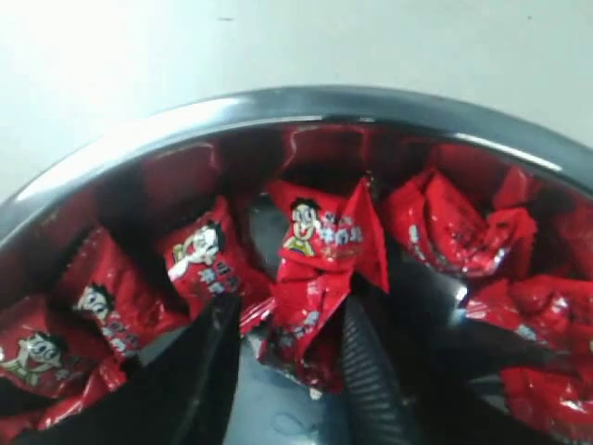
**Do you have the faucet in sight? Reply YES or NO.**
NO.

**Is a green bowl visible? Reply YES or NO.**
NO.

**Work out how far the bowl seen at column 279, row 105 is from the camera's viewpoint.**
3.8 inches.

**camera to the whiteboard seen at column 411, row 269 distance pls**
No whiteboard in view, so I can't say.

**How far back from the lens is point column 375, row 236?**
4.4 inches.

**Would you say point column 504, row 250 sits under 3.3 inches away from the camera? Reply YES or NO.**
NO.

